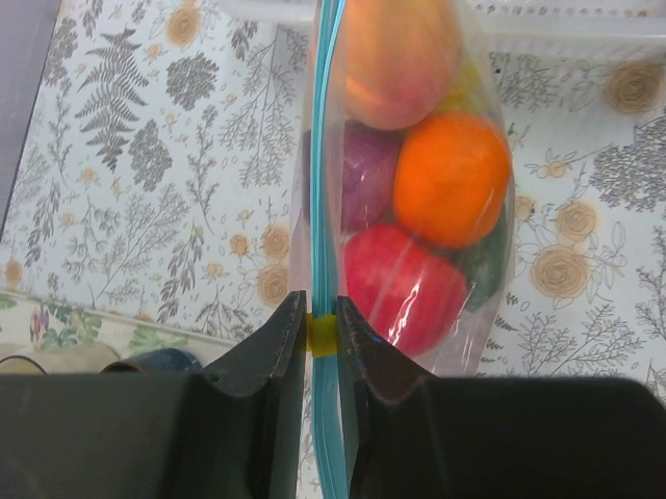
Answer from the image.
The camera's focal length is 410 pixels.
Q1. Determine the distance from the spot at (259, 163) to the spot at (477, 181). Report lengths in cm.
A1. 24.1 cm or so.

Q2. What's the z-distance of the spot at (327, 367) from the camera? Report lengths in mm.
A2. 140 mm, roughly.

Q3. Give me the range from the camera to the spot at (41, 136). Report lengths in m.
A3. Close to 0.479 m.

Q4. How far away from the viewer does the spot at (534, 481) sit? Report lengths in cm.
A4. About 2.9 cm from the camera.

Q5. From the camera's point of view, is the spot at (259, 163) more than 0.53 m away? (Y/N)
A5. N

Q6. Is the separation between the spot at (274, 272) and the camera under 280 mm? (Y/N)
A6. N

